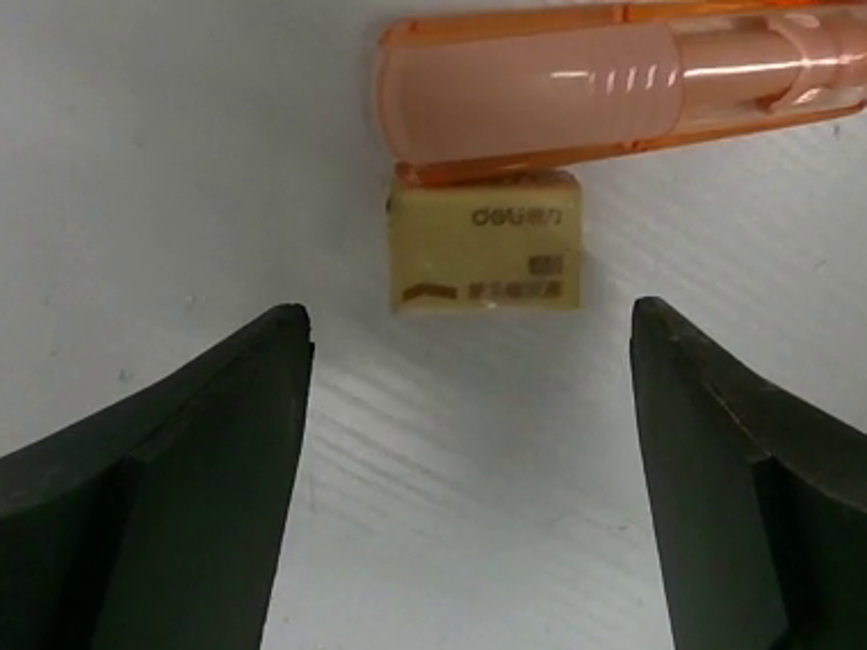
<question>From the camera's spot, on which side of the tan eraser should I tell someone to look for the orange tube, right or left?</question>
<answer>Right</answer>
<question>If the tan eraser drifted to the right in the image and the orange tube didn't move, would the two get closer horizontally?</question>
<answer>Yes</answer>
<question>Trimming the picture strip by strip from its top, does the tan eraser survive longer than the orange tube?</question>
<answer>Yes</answer>
